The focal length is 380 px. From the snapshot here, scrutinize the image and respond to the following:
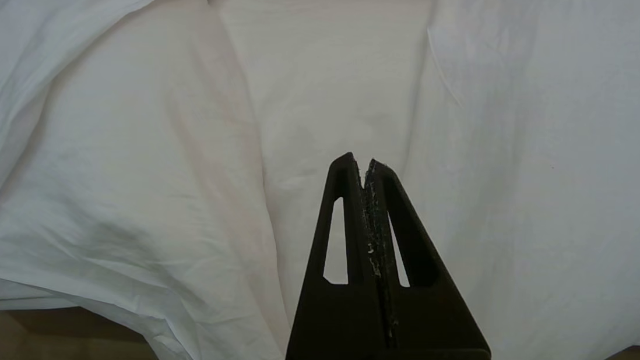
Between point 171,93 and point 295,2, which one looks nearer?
point 171,93

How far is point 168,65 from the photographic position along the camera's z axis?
0.291 metres

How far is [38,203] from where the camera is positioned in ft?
0.773

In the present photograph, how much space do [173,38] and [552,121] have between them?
0.301 meters

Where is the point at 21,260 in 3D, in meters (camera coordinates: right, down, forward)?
(-0.178, 0.048, 0.231)

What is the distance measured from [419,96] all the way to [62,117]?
9.94 inches

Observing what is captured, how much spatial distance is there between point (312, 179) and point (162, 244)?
130mm

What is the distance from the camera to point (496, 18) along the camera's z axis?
1.023 feet

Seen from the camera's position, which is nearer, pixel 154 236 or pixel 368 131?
pixel 154 236

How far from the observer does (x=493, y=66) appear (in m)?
0.288

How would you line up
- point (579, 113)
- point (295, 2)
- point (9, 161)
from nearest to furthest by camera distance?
point (9, 161) → point (579, 113) → point (295, 2)

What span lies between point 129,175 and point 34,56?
10.5cm

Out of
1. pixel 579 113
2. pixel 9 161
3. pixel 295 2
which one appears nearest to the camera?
pixel 9 161

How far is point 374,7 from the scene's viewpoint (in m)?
0.401

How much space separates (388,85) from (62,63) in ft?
0.774

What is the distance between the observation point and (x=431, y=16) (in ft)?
1.140

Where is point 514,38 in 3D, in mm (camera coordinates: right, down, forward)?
(156, -113, 293)

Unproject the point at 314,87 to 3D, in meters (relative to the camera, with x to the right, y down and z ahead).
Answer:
(-0.004, -0.081, 0.330)

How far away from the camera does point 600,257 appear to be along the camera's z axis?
0.838ft

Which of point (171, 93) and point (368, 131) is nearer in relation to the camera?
point (171, 93)

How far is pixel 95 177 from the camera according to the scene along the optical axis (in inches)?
9.43

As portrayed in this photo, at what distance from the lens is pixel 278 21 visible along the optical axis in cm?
39.1

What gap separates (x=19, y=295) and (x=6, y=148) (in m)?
0.091
